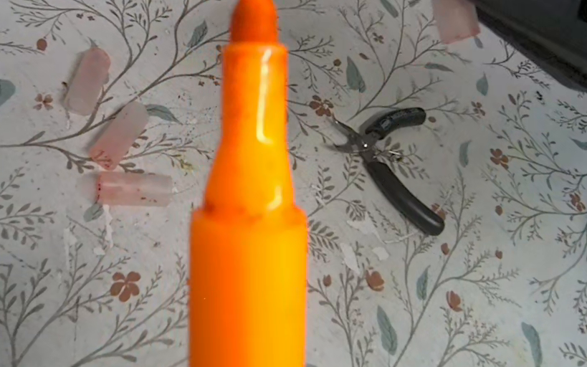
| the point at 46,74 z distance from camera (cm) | 24.4 |
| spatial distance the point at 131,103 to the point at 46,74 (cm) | 4.8 |
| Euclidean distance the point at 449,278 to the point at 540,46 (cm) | 17.3 |
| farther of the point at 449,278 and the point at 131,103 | point at 449,278 |
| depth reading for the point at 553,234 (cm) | 39.2 |
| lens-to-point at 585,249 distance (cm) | 40.2 |
